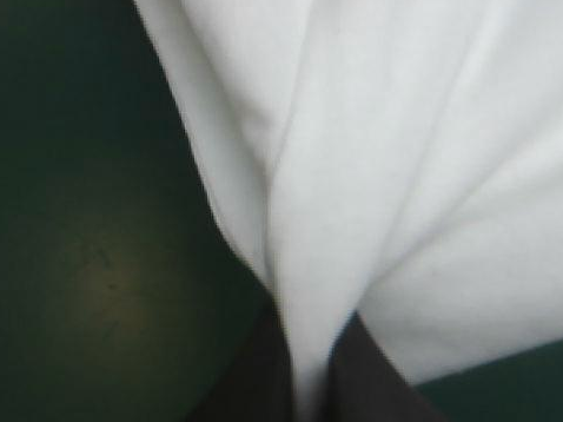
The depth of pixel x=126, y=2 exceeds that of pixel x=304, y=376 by 4.0 inches.
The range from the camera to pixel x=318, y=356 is 3.9 inches.
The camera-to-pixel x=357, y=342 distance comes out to 3.8 inches.
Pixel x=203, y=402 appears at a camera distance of 3.2 inches.
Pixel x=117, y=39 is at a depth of 8.0 inches.
